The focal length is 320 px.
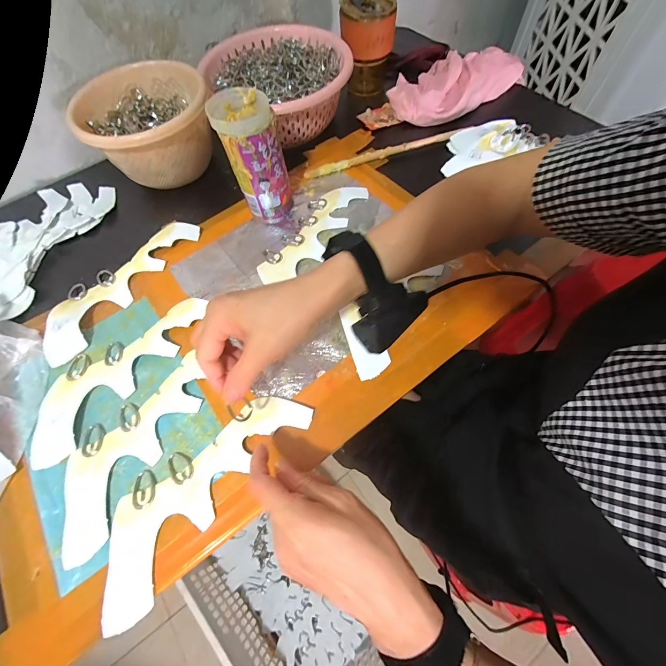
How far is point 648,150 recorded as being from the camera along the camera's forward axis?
0.646 ft

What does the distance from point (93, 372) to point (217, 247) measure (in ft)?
0.67

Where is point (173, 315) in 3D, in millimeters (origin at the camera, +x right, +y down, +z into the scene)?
(-185, -20, 367)

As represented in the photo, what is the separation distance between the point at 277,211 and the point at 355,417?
0.30 meters

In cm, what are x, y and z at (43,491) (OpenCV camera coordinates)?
(-27.8, 15.2, 30.3)

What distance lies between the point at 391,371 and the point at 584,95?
69.0cm

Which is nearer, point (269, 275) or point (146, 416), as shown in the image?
point (146, 416)

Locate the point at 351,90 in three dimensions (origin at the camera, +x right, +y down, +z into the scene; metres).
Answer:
(0.031, -0.409, 0.533)

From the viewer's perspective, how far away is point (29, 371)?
35.7 cm

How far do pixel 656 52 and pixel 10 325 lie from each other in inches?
39.51

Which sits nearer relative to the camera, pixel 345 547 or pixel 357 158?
pixel 345 547

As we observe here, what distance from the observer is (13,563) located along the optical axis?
280 mm

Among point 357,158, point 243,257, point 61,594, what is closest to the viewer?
point 61,594

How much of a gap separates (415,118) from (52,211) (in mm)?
558

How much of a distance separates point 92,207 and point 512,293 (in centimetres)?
58.3

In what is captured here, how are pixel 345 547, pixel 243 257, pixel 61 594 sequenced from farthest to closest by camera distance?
pixel 243 257 > pixel 61 594 > pixel 345 547

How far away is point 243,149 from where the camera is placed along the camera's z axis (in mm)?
345

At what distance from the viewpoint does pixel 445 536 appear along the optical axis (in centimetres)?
43.6

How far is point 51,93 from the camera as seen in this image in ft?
1.41

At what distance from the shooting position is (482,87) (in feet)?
1.55

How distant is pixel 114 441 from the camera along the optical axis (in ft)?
1.04

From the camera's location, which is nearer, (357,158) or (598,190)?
(598,190)

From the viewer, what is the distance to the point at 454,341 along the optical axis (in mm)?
349
